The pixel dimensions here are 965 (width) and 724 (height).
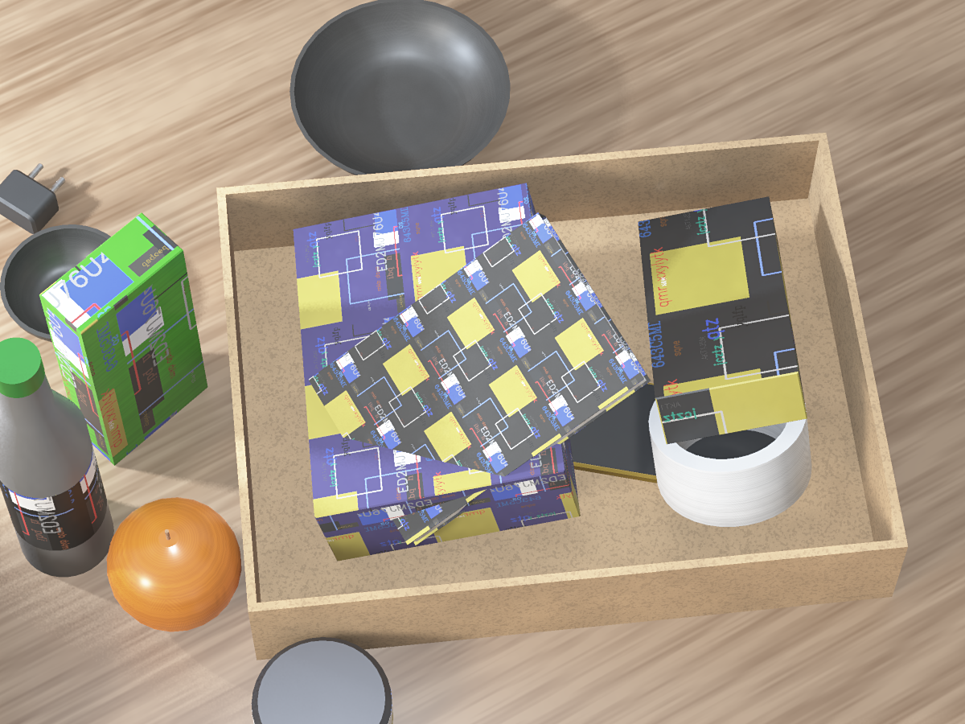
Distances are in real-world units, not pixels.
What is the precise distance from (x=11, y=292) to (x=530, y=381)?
377 millimetres

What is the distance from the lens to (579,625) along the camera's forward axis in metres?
1.757

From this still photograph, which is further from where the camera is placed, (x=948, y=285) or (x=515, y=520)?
(x=948, y=285)

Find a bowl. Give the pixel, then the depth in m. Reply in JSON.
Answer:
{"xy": [400, 88], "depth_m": 1.949}

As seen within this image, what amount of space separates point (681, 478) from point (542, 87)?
0.352 metres

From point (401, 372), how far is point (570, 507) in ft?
0.435

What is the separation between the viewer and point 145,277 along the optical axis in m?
1.677

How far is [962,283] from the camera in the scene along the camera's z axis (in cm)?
188.0

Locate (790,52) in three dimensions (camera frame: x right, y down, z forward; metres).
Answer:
(0.215, -0.216, 1.968)

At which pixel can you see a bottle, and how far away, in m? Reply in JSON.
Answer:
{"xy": [49, 469], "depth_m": 1.652}

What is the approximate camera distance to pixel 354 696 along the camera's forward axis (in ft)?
5.582

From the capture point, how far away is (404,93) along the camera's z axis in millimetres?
1947

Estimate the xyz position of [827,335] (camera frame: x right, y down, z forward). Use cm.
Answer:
(22.7, -1.7, 185.7)

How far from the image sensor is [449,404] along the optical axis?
1.715 metres

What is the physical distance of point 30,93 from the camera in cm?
195.1

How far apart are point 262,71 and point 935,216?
1.556 feet

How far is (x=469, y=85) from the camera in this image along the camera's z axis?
1943 millimetres

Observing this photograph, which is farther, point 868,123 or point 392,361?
point 868,123
